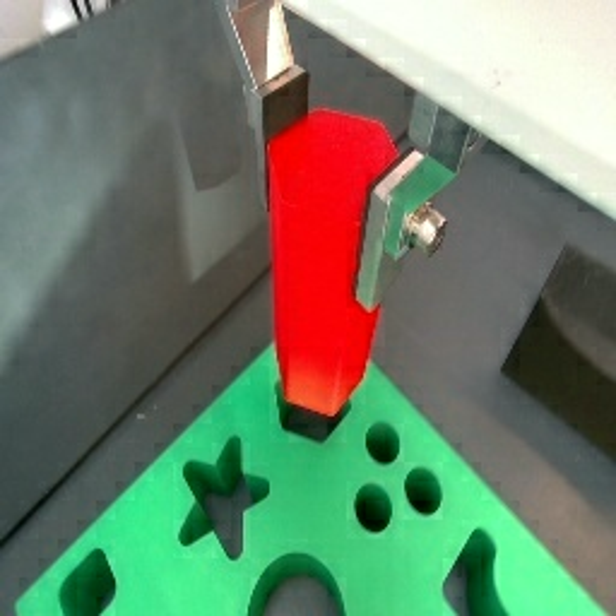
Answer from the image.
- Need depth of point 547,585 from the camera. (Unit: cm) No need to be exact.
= 20
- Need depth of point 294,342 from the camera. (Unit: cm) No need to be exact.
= 17
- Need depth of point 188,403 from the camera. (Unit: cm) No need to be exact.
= 31
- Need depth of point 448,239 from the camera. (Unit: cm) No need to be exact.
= 39
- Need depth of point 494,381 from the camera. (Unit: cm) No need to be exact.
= 31
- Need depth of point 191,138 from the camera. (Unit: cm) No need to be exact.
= 33
